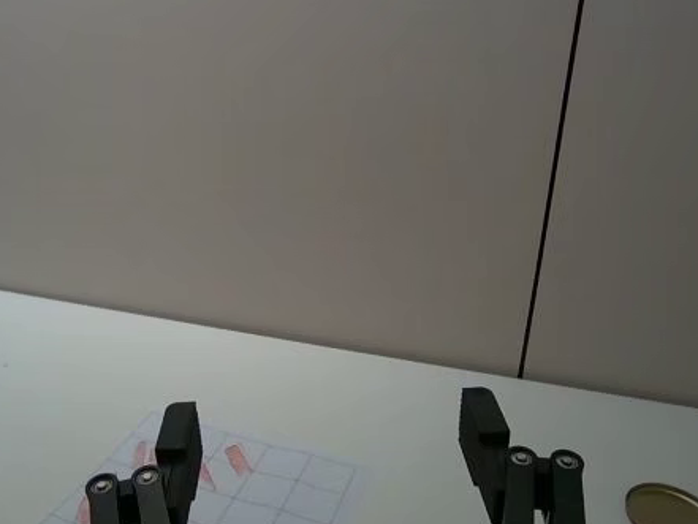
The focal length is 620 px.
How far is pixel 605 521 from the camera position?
1.586 feet

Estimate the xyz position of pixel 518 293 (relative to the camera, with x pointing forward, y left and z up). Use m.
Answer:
(0.638, -0.170, -0.032)

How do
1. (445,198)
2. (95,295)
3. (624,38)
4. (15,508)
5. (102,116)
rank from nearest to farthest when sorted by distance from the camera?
(15,508) < (624,38) < (445,198) < (102,116) < (95,295)

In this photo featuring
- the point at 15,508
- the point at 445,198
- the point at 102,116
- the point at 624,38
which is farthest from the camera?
the point at 102,116

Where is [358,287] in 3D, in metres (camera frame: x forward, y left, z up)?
(0.671, -0.010, -0.027)

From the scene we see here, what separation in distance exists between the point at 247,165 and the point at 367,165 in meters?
0.13

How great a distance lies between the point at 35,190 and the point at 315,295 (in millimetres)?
359

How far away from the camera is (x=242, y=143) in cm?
64.8

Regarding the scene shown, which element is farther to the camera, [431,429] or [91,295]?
[91,295]

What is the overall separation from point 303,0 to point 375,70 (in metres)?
0.10

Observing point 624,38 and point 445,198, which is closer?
point 624,38

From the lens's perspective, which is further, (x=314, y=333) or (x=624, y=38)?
(x=314, y=333)

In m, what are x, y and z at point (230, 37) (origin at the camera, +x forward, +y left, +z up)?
(0.617, 0.120, 0.226)

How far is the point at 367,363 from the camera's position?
25.97 inches

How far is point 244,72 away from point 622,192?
385 millimetres

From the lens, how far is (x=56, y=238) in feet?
2.40

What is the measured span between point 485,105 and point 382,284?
0.684ft

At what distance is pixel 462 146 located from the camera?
605mm

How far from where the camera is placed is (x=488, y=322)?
653 mm

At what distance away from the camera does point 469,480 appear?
0.51m

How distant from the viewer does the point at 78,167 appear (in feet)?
2.29

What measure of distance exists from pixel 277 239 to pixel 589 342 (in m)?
0.34

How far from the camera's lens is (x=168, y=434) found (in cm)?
15.2
